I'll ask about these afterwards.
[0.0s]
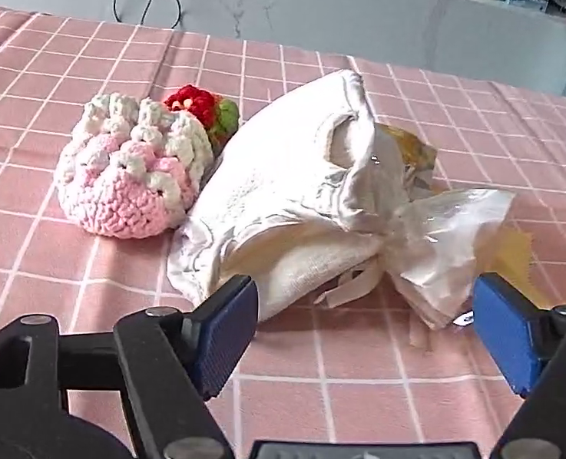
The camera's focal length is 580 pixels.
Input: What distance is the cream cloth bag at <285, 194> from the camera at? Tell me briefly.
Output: 0.250 meters, roughly.
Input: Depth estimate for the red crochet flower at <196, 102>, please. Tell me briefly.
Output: Its depth is about 0.343 meters.
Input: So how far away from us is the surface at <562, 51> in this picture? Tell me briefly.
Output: It's roughly 1.534 meters from the lens.
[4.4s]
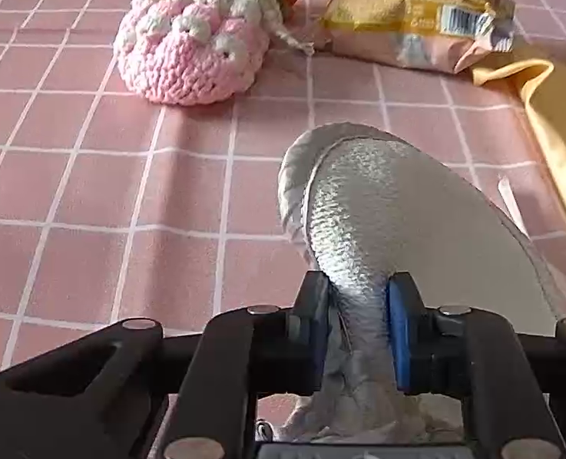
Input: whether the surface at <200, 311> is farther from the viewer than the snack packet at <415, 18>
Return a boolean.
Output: false
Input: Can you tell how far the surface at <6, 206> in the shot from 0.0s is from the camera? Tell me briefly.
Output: Around 0.302 meters.
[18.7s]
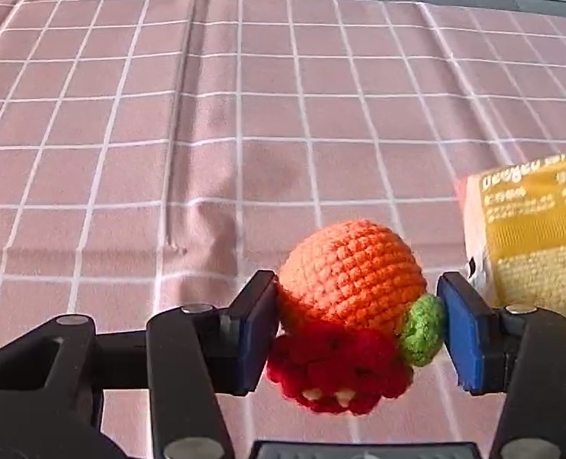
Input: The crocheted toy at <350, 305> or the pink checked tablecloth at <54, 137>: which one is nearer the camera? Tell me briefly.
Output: the crocheted toy
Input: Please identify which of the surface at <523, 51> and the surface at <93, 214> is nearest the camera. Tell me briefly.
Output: The surface at <93, 214> is closer.
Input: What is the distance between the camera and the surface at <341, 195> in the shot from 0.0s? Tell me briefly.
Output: About 0.233 meters.
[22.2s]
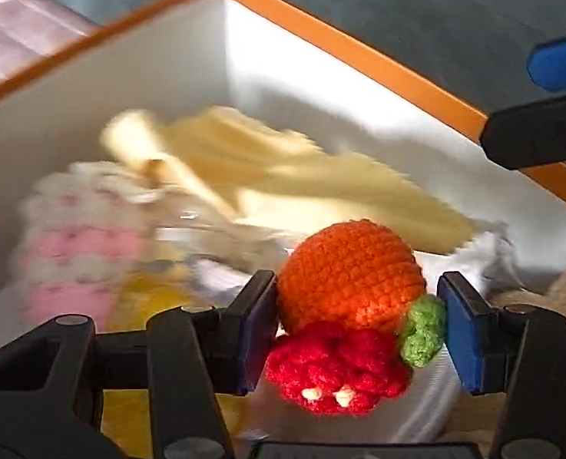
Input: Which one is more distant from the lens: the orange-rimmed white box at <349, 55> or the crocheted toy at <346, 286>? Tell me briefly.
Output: The orange-rimmed white box sits farther back.
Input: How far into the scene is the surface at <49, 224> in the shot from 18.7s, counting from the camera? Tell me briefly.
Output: Looks like 0.269 meters.
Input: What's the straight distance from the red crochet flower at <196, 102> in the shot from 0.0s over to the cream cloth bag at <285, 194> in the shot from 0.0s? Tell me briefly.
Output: Close to 0.124 meters.
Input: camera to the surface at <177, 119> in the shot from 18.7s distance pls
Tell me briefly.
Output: Close to 0.326 meters.
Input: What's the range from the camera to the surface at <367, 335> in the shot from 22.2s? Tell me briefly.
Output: I'd estimate 0.120 meters.
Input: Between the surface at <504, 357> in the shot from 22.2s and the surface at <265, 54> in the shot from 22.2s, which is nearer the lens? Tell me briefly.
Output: Closer: the surface at <504, 357> in the shot from 22.2s
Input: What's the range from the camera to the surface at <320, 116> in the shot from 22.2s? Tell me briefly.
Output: I'd say 0.290 meters.
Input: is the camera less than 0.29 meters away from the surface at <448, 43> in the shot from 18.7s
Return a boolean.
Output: false
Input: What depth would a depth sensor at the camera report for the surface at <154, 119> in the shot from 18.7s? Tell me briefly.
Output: It's roughly 0.326 meters from the lens.
